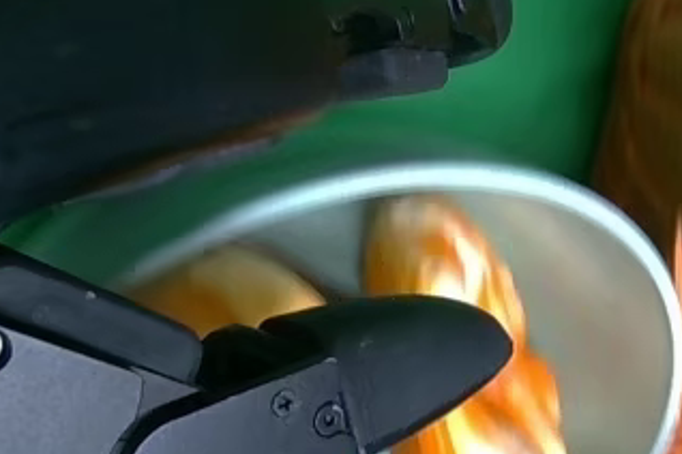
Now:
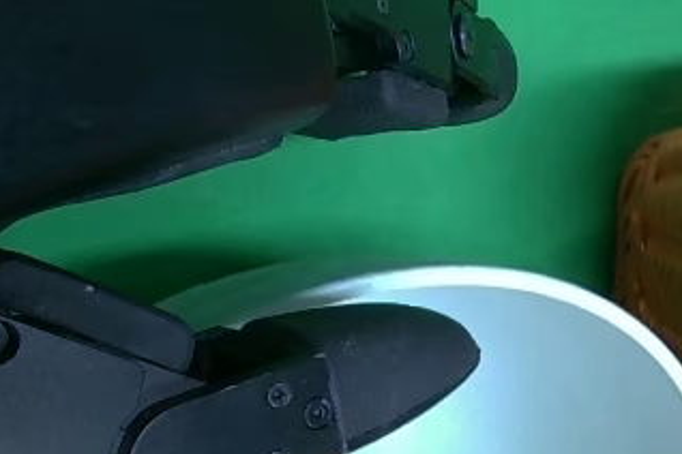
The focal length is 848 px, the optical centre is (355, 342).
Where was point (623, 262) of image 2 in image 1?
[620, 95]
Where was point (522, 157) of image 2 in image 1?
out of view
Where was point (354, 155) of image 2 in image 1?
out of view
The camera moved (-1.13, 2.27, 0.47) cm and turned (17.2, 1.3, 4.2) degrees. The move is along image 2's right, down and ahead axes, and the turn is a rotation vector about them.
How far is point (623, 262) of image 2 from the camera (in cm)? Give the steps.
In image 1: (620, 95)
Lens distortion: small
Corrected for the turn = (620, 95) rotated by (-17.2, -1.3, -4.2) degrees = (579, 340)
Disparity in y = 340 - 262 = 78 px
Pixels from centre = 340 - 342 = -2 px
Depth = (focal length · move down - pixels from centre · move ahead) / disparity = (848 · 2.27 - (-2) · 0.47) / 78 = (1924.96 - (-0.94)) / 78 = 1925.9 / 78 = 24.7 cm
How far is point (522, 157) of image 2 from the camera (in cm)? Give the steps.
In image 1: out of view, so can't triangulate
Depth ≈ 23.6 cm
